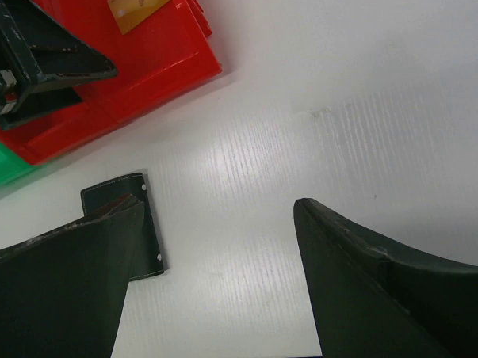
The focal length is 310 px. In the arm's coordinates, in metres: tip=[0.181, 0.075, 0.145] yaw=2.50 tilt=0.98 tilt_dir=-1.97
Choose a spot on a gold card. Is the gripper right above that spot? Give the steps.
Gold card: pixel (139, 4)
Where the gripper would land: (274, 196)
Gap right in the image: about -0.148 m
Gap up in the image: about 0.209 m
Image right, in the arm's axes = (cos(yaw), sin(yaw)) = (cos(2.50), sin(2.50)) = (-0.801, 0.598)
Image up, in the arm's axes = (-sin(yaw), cos(yaw)) = (-0.598, -0.801)
Move = gap right * image right + gap up * image up = -0.148 * (-0.801, 0.598) + 0.209 * (-0.598, -0.801) = (-0.006, -0.256) m
New position = tip + move = (0.181, 0.075) + (-0.006, -0.256) = (0.175, -0.181) m
Length of the move = sqrt((-0.006)^2 + (-0.256)^2) = 0.256 m
Lined up (within 0.02 m)? 0.256 >= 0.02, so no
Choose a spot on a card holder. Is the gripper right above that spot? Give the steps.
Card holder: pixel (151, 231)
Where the gripper would land: (274, 196)
Gap right in the image: about -0.120 m
Gap up in the image: about -0.038 m
Image right, in the arm's axes = (cos(yaw), sin(yaw)) = (cos(2.50), sin(2.50)) = (-0.801, 0.598)
Image up, in the arm's axes = (-sin(yaw), cos(yaw)) = (-0.598, -0.801)
Move = gap right * image right + gap up * image up = -0.120 * (-0.801, 0.598) + (-0.038) * (-0.598, -0.801) = (0.119, -0.041) m
New position = tip + move = (0.181, 0.075) + (0.119, -0.041) = (0.300, 0.034) m
Length of the move = sqrt(0.119^2 + (-0.041)^2) = 0.126 m
Lined up (within 0.02 m)? 0.126 >= 0.02, so no
